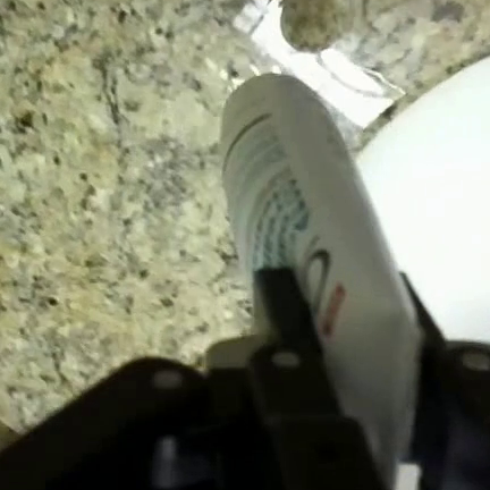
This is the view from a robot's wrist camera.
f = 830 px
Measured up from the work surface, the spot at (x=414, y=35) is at 0.0 centimetres.
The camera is 38.2 centimetres above the work surface.
